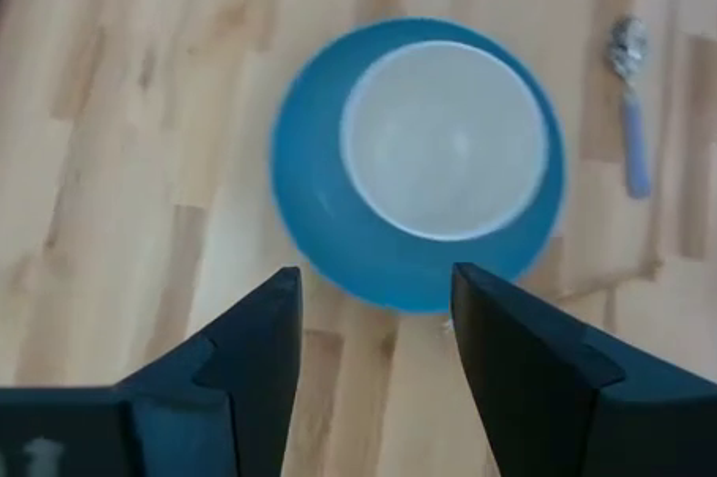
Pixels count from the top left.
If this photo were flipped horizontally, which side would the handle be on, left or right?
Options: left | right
left
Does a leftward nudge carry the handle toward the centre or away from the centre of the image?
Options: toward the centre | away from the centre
toward the centre
